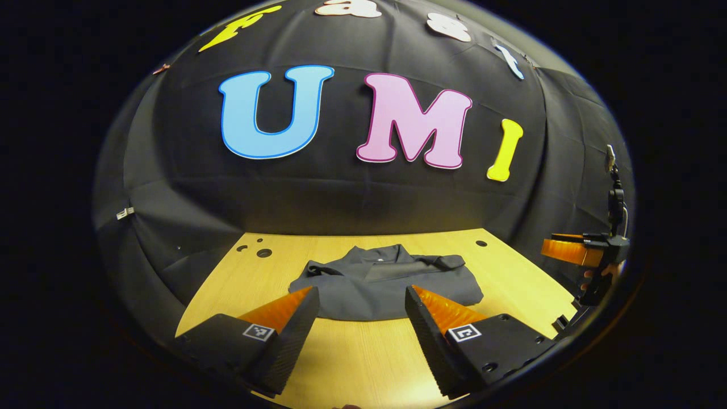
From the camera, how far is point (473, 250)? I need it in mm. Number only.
583
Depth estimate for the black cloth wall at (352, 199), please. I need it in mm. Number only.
576
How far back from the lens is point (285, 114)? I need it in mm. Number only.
396
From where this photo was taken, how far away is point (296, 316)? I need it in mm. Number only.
94
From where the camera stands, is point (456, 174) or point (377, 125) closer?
point (377, 125)
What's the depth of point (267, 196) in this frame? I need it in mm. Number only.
522
